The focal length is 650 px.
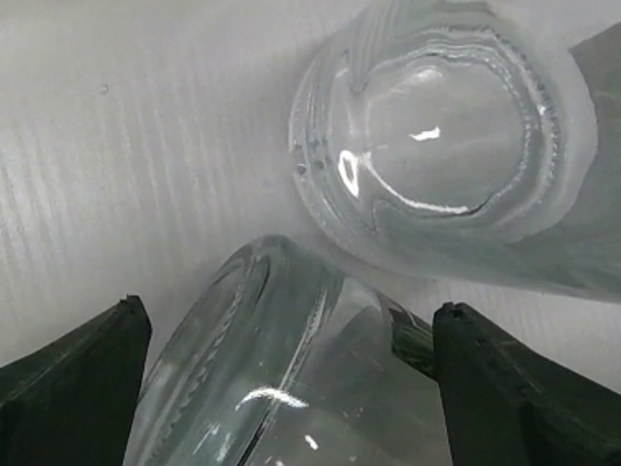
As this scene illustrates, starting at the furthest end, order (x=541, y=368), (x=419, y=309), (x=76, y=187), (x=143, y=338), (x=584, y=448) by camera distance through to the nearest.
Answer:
(x=419, y=309) > (x=76, y=187) > (x=143, y=338) > (x=541, y=368) > (x=584, y=448)

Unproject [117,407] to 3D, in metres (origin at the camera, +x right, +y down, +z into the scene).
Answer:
(-0.039, 0.035, 0.130)

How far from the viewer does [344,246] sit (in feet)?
0.708

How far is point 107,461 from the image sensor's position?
0.403 ft

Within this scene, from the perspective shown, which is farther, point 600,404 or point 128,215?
point 128,215

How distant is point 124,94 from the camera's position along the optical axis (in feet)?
0.661

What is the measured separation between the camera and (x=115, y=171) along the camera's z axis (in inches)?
7.89

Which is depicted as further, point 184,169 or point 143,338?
point 184,169

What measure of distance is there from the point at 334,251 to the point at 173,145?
6.3 cm

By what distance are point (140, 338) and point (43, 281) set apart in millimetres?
63

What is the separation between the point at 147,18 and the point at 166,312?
9.3 cm

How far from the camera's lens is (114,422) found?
0.127m

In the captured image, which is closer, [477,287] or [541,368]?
[541,368]

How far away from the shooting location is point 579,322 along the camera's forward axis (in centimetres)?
24.3

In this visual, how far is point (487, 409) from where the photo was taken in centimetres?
10.7

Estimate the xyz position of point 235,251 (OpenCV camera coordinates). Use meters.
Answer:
(-0.024, 0.006, 0.209)

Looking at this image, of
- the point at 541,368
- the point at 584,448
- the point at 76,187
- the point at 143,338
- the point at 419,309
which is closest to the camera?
the point at 584,448

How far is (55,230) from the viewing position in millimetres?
196

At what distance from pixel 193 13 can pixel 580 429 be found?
0.176 metres

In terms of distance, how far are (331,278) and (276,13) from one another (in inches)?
3.56

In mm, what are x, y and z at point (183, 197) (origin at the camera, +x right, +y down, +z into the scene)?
(-40, -11, 206)

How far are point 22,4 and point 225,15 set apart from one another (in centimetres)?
6.1

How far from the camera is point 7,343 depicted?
192mm
